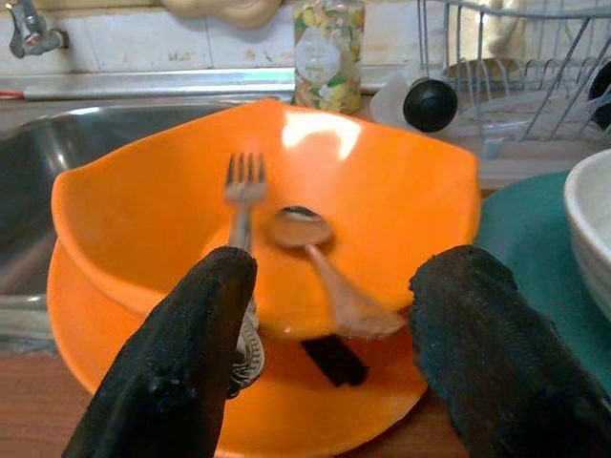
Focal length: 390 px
The z-distance from the camera to the metal fork located at column 242, row 186 is 24.8 centimetres.
As far as I can tell, the spoon located at column 303, row 231 is 23.2 centimetres from the camera.
A string stretched from the spoon located at column 303, row 231 to the metal fork located at column 242, row 186 would measure 5.1 centimetres.
For the point at column 356, row 134 versus the point at column 49, row 170, closer to the camera is the point at column 356, row 134.
A straight line from the point at column 48, row 50 to the point at column 356, row 134 would be 54.9 centimetres long.
